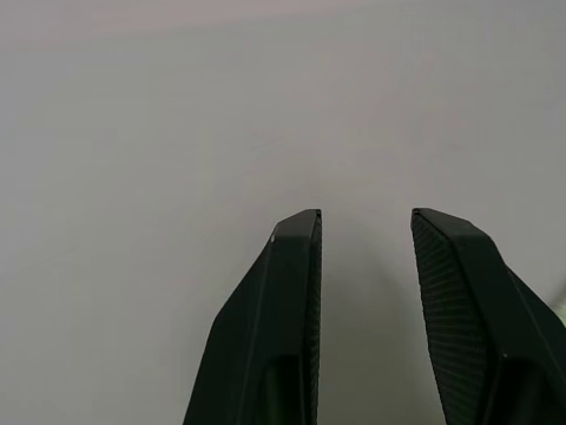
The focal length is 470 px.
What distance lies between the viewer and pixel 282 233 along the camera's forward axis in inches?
3.06

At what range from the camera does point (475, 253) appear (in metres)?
0.072

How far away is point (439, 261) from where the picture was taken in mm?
79

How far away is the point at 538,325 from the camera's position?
62mm

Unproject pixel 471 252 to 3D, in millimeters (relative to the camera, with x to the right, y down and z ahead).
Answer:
(30, 6, 72)

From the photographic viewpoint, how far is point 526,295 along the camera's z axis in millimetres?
66

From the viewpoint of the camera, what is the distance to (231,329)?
0.066 m

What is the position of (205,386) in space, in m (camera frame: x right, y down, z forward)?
(-0.010, 0.022, 0.062)

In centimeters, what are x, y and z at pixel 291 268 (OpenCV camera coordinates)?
(0.1, 0.8, 7.0)

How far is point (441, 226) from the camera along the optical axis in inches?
3.15

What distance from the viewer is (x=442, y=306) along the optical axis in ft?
0.257

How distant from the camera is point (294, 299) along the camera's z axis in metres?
0.066
